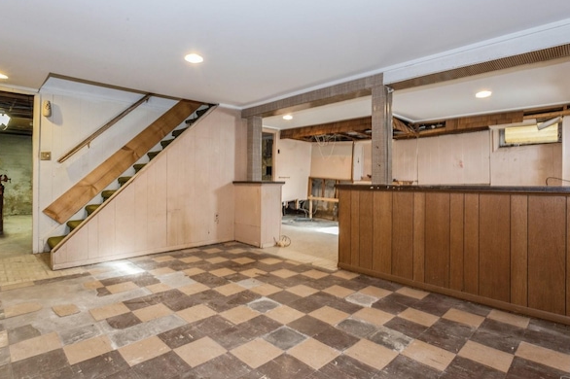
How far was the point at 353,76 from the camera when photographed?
3.48 m

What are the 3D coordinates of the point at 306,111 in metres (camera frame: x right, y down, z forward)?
(0.39, -1.40, 5.40)

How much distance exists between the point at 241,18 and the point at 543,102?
15.9 feet

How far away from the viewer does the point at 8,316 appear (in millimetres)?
2328

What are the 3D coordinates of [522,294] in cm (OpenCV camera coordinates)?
(192, 85, 250)

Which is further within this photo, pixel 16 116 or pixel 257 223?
pixel 16 116

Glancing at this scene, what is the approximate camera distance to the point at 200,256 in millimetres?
4171

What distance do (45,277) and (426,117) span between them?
20.7 ft

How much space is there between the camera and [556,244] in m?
2.35

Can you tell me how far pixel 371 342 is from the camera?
203 centimetres

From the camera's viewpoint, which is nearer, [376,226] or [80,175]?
[376,226]

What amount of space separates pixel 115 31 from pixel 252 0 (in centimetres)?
125

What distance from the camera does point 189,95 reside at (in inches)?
174

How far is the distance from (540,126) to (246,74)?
5.07 metres

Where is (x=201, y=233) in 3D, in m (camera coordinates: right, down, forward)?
(-1.31, 0.69, 4.78)

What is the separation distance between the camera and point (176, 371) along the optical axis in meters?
1.70

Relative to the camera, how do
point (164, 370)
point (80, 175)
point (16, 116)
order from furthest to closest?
point (16, 116)
point (80, 175)
point (164, 370)

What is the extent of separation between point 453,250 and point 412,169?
478cm

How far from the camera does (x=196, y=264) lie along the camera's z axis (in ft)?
12.3

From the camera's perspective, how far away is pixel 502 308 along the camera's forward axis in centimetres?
257

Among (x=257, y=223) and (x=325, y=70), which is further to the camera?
(x=257, y=223)

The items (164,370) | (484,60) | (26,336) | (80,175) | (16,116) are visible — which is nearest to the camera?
(164,370)

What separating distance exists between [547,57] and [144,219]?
4663mm
